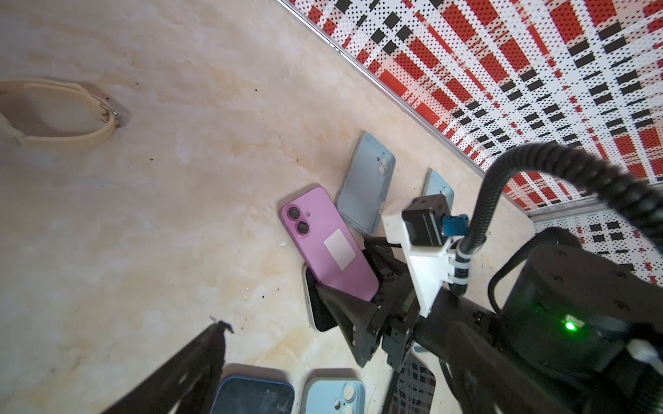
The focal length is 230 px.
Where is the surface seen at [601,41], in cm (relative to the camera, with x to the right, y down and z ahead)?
(41.9, -24.2, 36.8)

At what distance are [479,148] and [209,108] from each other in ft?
2.093

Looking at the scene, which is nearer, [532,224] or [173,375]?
[173,375]

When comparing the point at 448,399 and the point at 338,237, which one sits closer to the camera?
the point at 338,237

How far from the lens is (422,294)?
7.55 inches

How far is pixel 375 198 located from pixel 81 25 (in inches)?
13.91

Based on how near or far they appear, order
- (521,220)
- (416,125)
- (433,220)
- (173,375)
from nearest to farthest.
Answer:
(173,375) → (433,220) → (416,125) → (521,220)

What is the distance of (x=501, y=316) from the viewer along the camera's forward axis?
0.556 ft

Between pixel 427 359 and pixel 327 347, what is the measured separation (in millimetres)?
177

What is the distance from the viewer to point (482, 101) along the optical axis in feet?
1.650

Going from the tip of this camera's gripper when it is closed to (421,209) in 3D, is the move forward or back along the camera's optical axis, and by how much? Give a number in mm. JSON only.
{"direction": "forward", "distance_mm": 75}

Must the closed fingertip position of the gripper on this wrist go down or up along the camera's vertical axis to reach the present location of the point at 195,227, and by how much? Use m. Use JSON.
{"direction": "up", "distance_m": 0.031}

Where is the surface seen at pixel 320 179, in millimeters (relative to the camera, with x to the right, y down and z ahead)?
(-22, -32, 313)

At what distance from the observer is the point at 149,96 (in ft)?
0.726

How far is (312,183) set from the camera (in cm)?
30.5

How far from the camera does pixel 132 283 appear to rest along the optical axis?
0.183m

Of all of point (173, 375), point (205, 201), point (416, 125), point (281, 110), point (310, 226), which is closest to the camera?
point (173, 375)

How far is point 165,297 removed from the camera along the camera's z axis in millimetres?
193

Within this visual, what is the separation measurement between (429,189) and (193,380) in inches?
17.50

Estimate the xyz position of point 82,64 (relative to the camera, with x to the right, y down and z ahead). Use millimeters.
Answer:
(-217, -111, 199)

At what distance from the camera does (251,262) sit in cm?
23.7

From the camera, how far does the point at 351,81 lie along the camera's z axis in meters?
0.398

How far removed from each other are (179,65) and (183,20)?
5.6cm

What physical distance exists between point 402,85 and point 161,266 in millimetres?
508

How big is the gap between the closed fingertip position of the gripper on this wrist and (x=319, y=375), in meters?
0.196

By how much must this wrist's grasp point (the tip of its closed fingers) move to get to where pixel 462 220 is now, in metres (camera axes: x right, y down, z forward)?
(0.090, -0.040, 0.070)

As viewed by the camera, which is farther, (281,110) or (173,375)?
(281,110)
